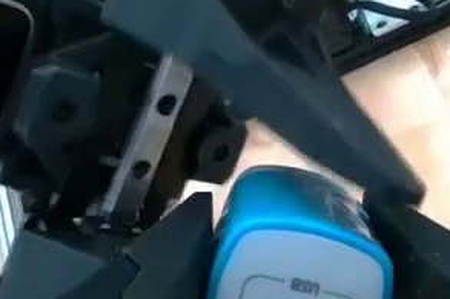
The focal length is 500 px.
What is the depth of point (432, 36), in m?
0.408
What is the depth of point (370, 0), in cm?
43.7
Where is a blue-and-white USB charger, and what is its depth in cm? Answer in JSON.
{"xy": [298, 259], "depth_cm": 7.2}
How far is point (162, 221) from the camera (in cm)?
8.7
